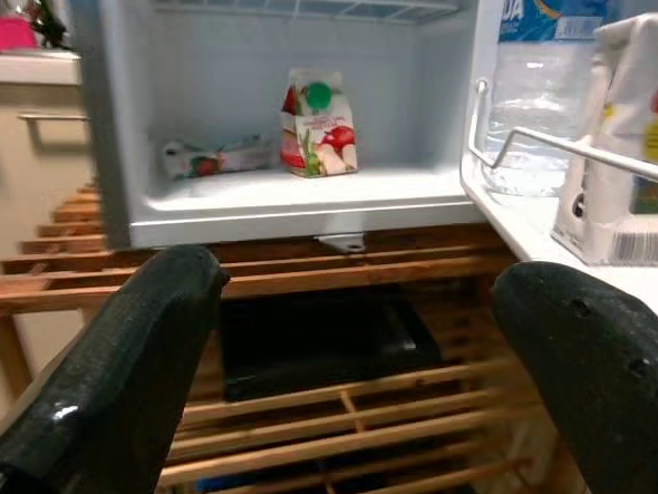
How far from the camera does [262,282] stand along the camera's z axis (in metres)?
0.362

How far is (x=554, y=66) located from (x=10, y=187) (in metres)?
0.799

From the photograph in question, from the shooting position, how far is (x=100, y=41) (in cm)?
33.7

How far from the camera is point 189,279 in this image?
3.23 inches

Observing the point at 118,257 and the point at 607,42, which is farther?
the point at 118,257

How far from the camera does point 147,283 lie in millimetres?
75

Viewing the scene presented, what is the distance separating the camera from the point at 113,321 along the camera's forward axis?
6.6cm

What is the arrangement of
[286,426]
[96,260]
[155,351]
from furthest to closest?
[286,426]
[96,260]
[155,351]

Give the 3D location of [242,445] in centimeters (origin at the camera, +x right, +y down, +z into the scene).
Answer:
(-8.7, 19.9, 45.6)

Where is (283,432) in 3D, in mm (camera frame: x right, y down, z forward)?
(-47, 190, 468)

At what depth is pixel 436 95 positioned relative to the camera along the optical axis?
574 millimetres

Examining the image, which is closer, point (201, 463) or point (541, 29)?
point (541, 29)

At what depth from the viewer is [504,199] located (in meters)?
0.340

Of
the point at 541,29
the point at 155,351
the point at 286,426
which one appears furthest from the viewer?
the point at 286,426

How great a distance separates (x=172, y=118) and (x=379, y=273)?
33.9 cm

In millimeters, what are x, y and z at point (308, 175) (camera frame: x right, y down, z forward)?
(-23, -81, 510)

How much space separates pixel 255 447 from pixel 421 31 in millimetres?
542

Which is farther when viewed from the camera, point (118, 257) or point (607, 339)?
point (118, 257)

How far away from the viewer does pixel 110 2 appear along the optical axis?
335 mm

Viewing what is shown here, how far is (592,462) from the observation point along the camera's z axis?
0.247ft

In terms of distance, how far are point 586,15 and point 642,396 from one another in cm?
33.8

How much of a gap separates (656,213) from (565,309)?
0.203m

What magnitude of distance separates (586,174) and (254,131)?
42.6 centimetres
